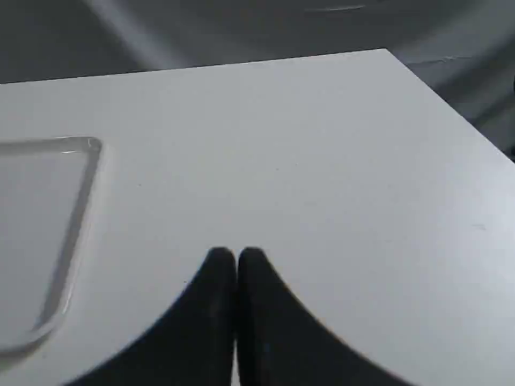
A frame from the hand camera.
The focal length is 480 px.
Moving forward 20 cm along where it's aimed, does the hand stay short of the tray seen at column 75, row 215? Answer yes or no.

yes

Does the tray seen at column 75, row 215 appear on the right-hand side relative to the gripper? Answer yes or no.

no

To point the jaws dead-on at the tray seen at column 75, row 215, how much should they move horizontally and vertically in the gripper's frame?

left 13.5 cm / down 10.6 cm

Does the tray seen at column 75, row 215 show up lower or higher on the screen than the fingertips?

higher

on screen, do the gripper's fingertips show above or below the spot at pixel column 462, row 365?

above

